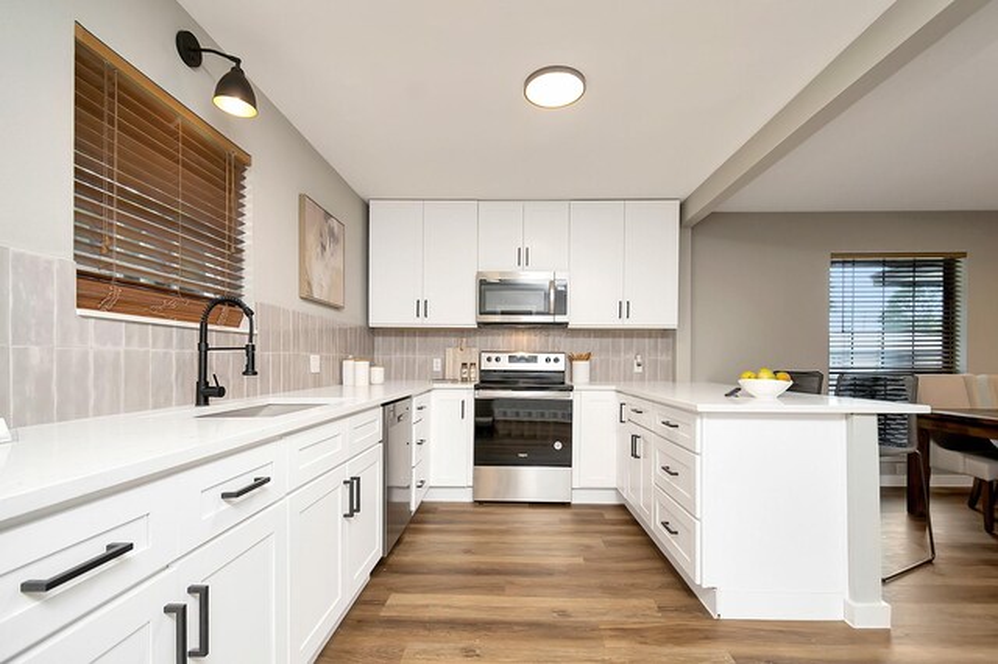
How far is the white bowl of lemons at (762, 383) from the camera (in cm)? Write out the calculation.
Endpoints: (738, 382), (792, 382)
True size ≈ 24.6 cm
Size in pixels = 792 - 738 = 54 px
Focal length ≈ 470 px
Distance = focal length × true size / size in pixels = 470 × 24.6 / 54 = 214.1 cm
